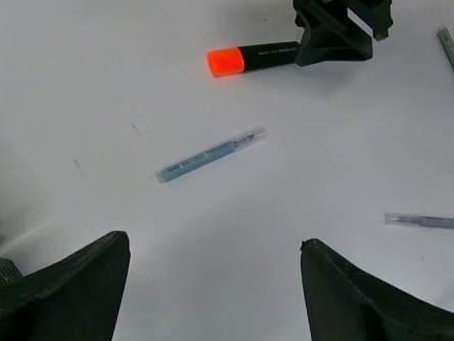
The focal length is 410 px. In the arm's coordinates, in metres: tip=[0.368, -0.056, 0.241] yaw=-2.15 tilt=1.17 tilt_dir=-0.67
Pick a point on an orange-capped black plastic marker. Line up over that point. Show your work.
Orange-capped black plastic marker: pixel (241, 59)
Where the gripper would land: (168, 286)
Error right in the picture ≈ 0.061 m
Error up in the picture ≈ 0.230 m
Picture right, in the arm's axes = (cos(yaw), sin(yaw)) = (cos(-2.15), sin(-2.15)) = (-0.547, -0.837)
Picture up, in the arm's axes = (-sin(yaw), cos(yaw)) = (0.837, -0.547)
Move = error right × picture right + error up × picture up = 0.061 × (-0.547, -0.837) + 0.230 × (0.837, -0.547) = (0.159, -0.177) m
Goal = tip + move = (0.368, -0.056) + (0.159, -0.177) = (0.527, -0.233) m
Distance to move = √(0.159² + (-0.177)²) = 0.238 m
Lined up to begin with (within 0.02 m)? 0.238 ≥ 0.02, so no
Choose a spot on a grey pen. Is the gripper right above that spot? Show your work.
Grey pen: pixel (391, 218)
Where the gripper would land: (168, 286)
Error right in the picture ≈ 0.231 m
Error up in the picture ≈ 0.076 m
Picture right, in the arm's axes = (cos(yaw), sin(yaw)) = (cos(-2.15), sin(-2.15)) = (-0.547, -0.837)
Picture up, in the arm's axes = (-sin(yaw), cos(yaw)) = (0.837, -0.547)
Move = error right × picture right + error up × picture up = 0.231 × (-0.547, -0.837) + 0.076 × (0.837, -0.547) = (-0.063, -0.235) m
Goal = tip + move = (0.368, -0.056) + (-0.063, -0.235) = (0.305, -0.291) m
Distance to move = √((-0.063)² + (-0.235)²) = 0.243 m
Lined up (within 0.02 m)? 0.243 ≥ 0.02, so no
